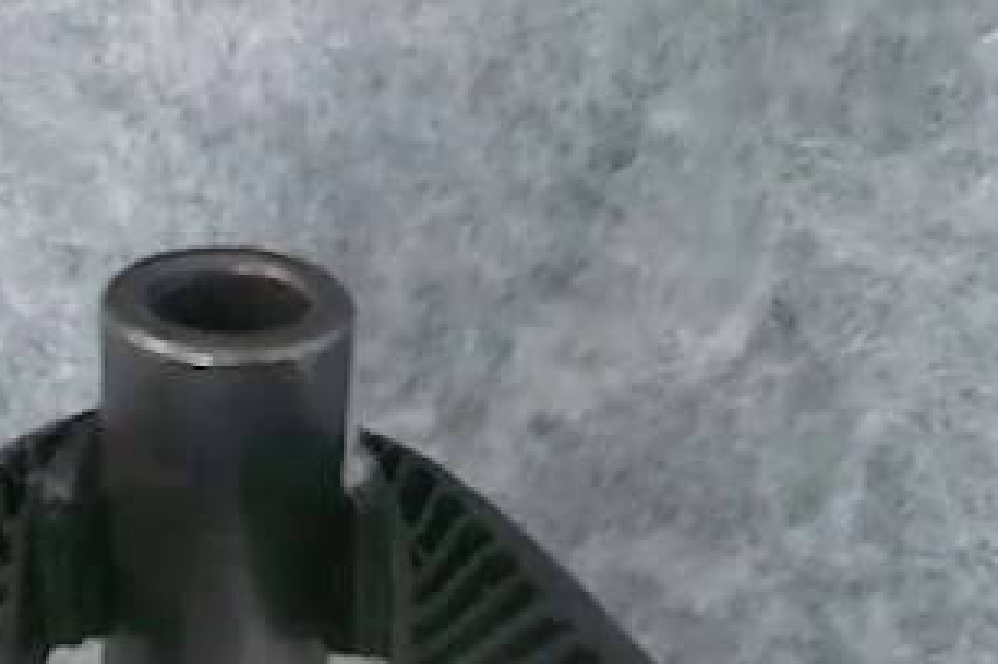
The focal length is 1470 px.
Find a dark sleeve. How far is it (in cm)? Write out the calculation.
Location: (220, 403)
Opposite edges: (103, 500), (348, 500)
Apparent size = 348 − 103 = 245 px
Physical size ≈ 2.0 cm
Depth = focal length × physical size ÷ apparent size = 1470 × 2.0 ÷ 245 = 12.0 cm
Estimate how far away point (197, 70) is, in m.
0.149
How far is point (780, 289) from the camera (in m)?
0.153
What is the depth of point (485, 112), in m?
0.151
